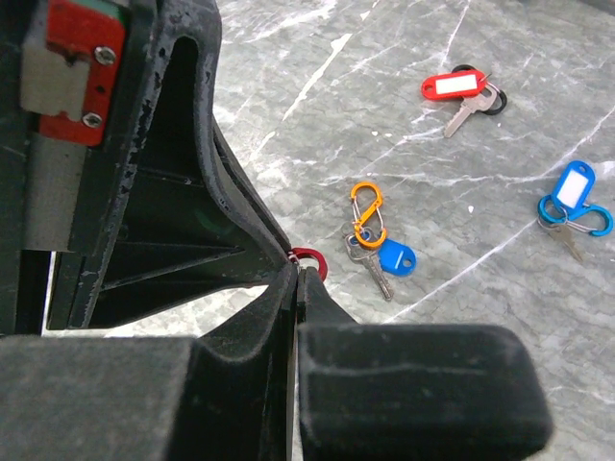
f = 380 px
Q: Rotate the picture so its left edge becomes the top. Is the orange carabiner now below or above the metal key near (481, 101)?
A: Above
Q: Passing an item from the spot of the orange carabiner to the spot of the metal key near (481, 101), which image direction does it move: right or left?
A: Right
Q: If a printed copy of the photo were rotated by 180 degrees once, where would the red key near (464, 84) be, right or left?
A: Left
